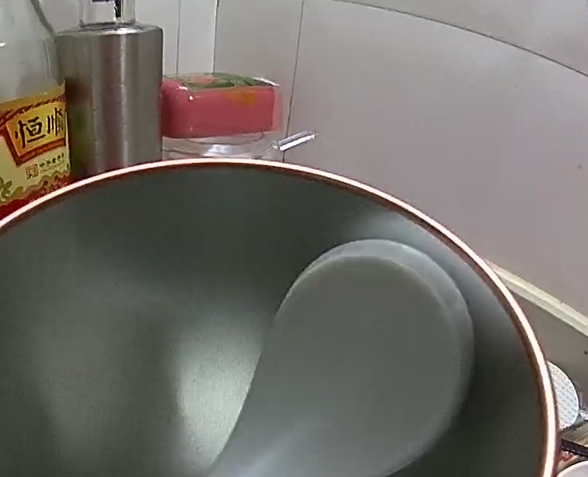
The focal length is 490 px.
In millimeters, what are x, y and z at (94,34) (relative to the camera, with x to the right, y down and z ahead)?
(-85, -100, 202)

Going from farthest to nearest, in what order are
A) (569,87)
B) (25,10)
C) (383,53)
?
(383,53) > (569,87) > (25,10)

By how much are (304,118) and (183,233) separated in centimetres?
26.9

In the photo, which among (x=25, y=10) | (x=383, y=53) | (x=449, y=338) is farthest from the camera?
(x=383, y=53)

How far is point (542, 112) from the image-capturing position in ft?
0.84

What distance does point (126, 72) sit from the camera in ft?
0.71

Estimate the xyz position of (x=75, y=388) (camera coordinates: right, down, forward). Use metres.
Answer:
(-0.044, 0.029, 0.089)

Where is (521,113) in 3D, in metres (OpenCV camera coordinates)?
(0.133, -0.080, 0.263)

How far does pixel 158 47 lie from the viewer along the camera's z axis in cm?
23.0

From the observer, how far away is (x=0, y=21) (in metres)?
0.16

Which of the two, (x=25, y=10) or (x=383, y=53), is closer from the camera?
(x=25, y=10)

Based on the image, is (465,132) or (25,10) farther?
(465,132)

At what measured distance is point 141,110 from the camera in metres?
0.23

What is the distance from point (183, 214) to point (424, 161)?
245 millimetres

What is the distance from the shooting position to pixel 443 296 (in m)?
0.07

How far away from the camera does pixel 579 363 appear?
0.27 m

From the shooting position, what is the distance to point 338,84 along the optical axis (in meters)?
0.32

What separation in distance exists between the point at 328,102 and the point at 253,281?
25.9 cm

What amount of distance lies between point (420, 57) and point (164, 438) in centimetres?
26.7

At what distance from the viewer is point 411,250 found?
0.265 ft

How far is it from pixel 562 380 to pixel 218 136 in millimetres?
251

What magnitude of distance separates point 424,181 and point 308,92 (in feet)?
0.32
